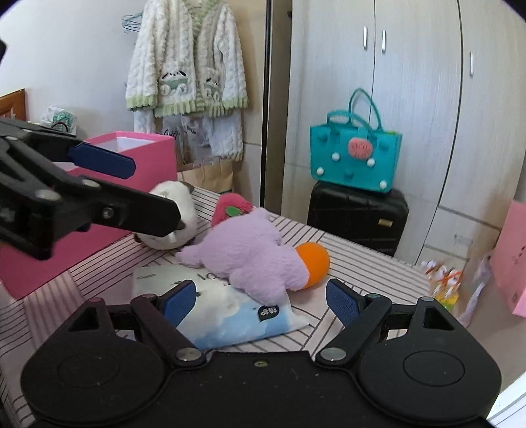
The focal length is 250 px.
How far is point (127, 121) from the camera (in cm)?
124.5
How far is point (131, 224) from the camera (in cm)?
9.3
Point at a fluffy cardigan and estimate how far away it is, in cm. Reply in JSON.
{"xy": [187, 59], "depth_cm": 78.2}
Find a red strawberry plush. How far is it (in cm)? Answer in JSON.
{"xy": [230, 206], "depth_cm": 25.4}
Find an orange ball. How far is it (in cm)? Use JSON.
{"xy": [314, 260], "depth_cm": 21.2}
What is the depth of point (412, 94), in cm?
64.3
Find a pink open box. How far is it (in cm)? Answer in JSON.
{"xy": [141, 158], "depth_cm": 26.4}
